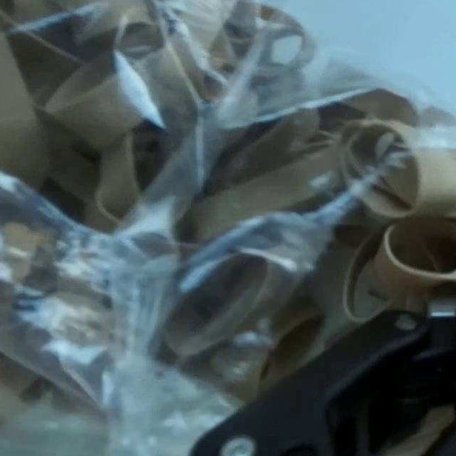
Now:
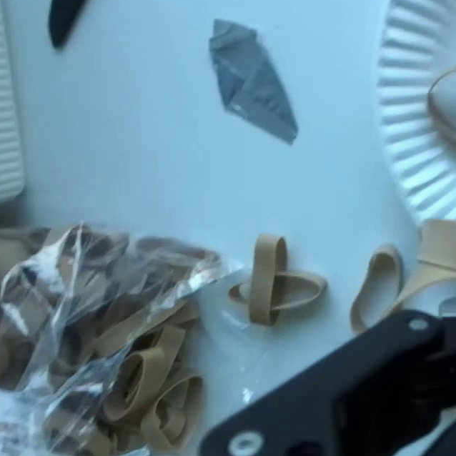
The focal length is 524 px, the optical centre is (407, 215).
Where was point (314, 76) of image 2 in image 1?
out of view
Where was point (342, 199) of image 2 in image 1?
out of view
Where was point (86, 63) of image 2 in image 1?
out of view
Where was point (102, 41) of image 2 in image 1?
out of view
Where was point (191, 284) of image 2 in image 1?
[435, 156]
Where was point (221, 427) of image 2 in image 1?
on the gripper
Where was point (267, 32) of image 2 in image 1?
out of view
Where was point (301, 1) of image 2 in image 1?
out of view
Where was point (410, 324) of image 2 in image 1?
on the gripper
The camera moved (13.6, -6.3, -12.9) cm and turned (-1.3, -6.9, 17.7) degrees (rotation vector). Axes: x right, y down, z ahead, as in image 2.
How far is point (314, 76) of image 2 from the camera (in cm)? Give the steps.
In image 1: out of view, so can't triangulate
Estimated depth ~ 27.9 cm
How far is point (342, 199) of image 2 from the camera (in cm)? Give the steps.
In image 1: out of view, so can't triangulate
Estimated depth ~ 29.1 cm
